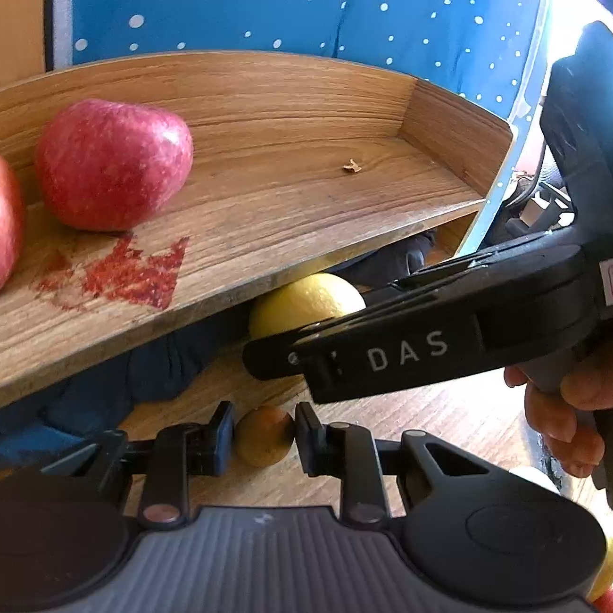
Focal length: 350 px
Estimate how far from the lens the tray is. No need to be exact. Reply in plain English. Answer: In this image, the depth of the tray is roughly 167 mm.
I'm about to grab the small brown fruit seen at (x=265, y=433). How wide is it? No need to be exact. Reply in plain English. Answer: The physical width of the small brown fruit seen at (x=265, y=433) comes out to 24 mm.
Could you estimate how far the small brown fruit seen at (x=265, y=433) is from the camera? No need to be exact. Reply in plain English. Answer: The small brown fruit seen at (x=265, y=433) is at a depth of 136 mm.
